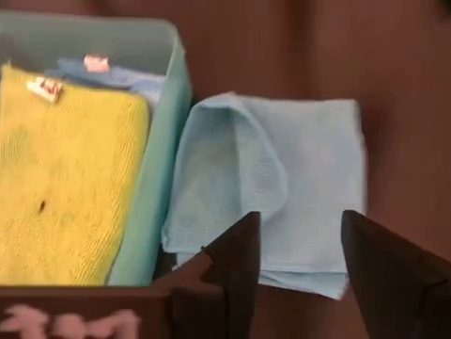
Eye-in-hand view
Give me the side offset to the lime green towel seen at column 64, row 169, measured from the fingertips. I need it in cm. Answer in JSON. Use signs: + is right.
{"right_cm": -17.0}
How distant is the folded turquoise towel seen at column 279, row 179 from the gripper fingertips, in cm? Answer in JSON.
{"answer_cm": 13.8}
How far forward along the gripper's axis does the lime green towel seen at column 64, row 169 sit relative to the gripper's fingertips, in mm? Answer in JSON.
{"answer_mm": 122}
